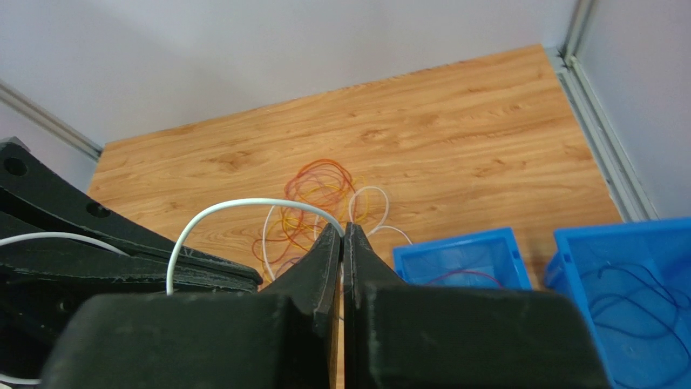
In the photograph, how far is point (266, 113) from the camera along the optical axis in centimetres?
82.9

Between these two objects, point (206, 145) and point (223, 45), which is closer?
point (223, 45)

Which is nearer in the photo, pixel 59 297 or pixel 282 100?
pixel 59 297

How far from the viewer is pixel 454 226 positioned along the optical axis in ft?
1.866

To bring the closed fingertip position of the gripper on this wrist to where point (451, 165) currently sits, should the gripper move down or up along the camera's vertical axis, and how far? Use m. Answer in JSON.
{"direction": "up", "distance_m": 0.068}

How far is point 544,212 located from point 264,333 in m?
0.600

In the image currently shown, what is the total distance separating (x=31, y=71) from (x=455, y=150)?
0.905 m

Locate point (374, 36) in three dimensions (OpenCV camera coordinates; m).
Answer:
(0.066, -0.308, 0.683)

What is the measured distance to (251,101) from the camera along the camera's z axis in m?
0.833

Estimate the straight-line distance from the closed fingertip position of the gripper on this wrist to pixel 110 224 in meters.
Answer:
0.102

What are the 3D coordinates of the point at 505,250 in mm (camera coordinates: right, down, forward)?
(210, 74, 444)

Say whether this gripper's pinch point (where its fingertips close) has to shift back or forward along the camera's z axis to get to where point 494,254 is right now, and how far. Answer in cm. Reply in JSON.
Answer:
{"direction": "forward", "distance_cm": 32.7}

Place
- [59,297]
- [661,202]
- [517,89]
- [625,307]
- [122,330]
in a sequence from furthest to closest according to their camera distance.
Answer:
[517,89]
[661,202]
[625,307]
[59,297]
[122,330]

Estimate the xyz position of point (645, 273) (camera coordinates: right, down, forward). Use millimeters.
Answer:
(406, 106, 458)

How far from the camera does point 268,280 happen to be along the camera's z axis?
61.6 centimetres

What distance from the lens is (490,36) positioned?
2.243ft

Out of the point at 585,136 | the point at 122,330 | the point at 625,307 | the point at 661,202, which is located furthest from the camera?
the point at 585,136

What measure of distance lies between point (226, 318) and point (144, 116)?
3.257 ft

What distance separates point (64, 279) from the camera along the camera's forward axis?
0.133 meters

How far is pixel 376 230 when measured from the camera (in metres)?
0.605

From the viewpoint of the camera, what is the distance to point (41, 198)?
0.140 meters

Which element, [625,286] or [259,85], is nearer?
[625,286]

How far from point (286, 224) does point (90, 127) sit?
2.121ft

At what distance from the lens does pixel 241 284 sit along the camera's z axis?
0.171 meters

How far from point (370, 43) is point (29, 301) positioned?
2.232 feet

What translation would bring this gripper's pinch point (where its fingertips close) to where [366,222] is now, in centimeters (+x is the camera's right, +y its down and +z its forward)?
(4.5, 3.5, 46.7)

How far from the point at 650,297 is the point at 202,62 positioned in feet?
2.802
